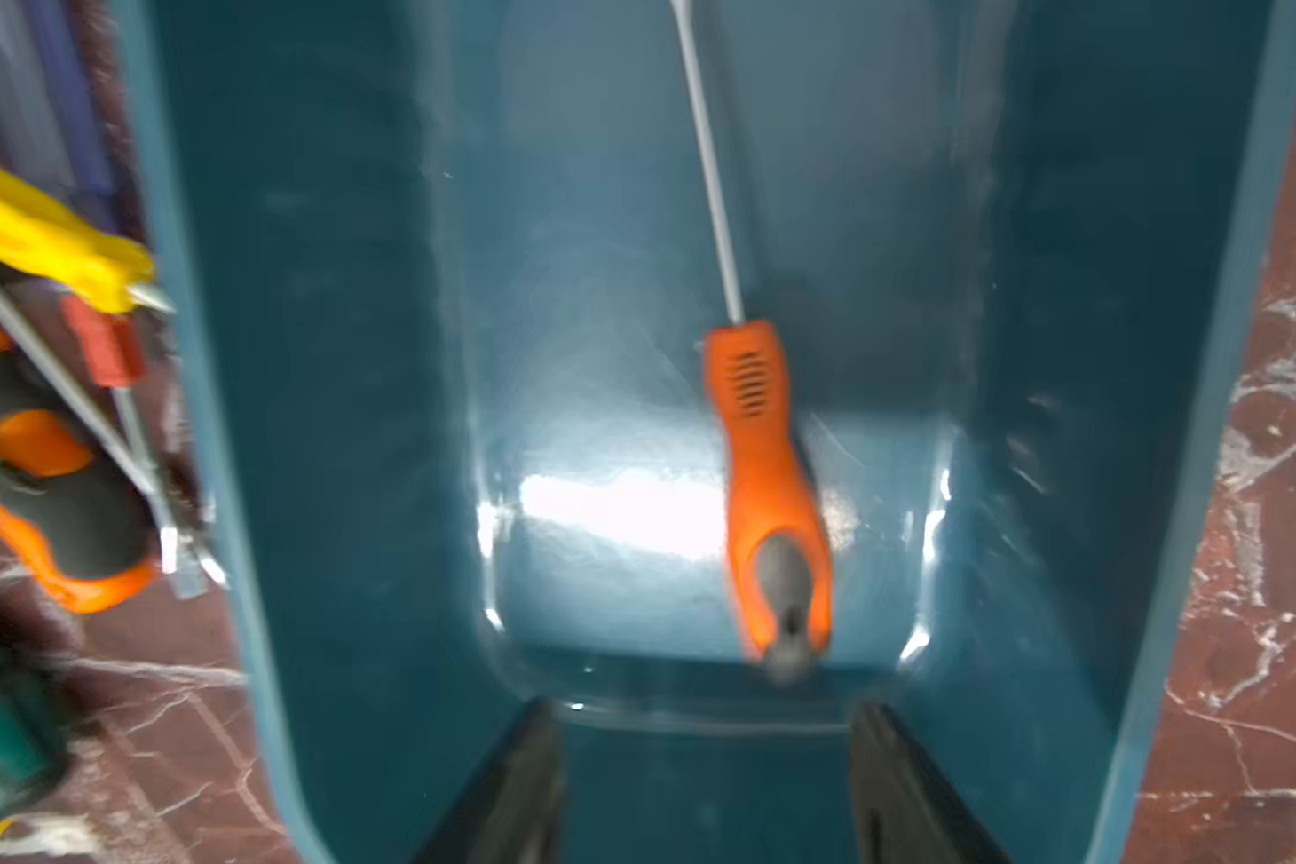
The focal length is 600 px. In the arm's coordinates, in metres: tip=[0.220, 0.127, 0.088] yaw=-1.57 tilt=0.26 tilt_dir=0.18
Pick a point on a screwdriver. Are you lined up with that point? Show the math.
Screwdriver: at (778, 542)
Spot straight below the gripper: (721, 564)
Gap right in the image ~ 0.013 m
Gap up in the image ~ 0.008 m
Image right, in the arm's axes = (cos(yaw), sin(yaw)) = (cos(-1.57), sin(-1.57)) = (0.001, -1.000)
Image up, in the arm's axes = (-sin(yaw), cos(yaw)) = (1.000, 0.001)
Move = gap right * image right + gap up * image up = 0.013 * (0.001, -1.000) + 0.008 * (1.000, 0.001) = (0.008, -0.013) m
Goal = tip + move = (0.220, 0.127) + (0.008, -0.013) = (0.228, 0.114) m
Distance to move = sqrt(0.008**2 + (-0.013)**2) = 0.015 m
Lined up (within 0.02 m)? 0.015 < 0.02, so yes
